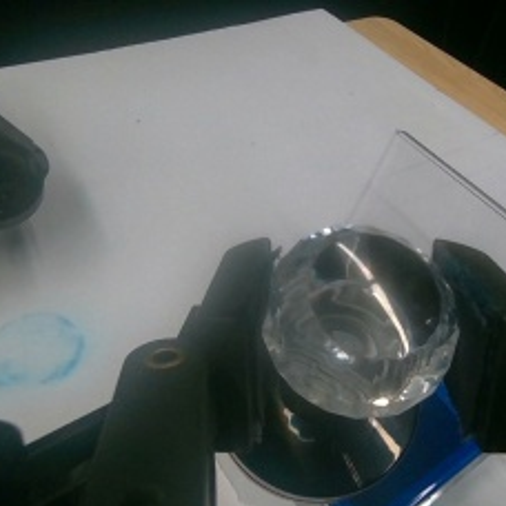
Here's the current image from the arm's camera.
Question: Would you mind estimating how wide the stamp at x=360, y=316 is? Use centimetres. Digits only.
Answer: 3.4

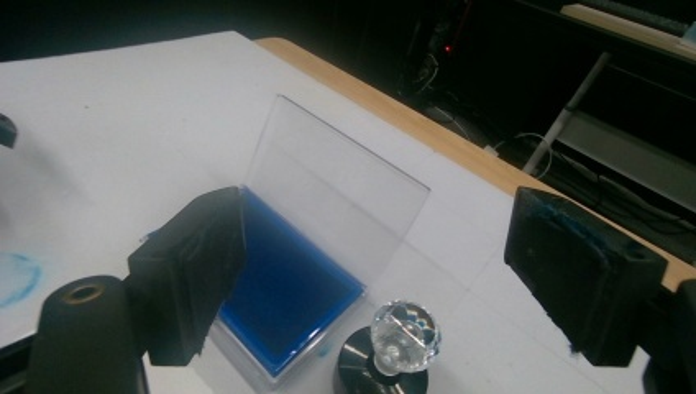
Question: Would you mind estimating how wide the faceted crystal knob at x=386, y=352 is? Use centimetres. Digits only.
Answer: 3.3

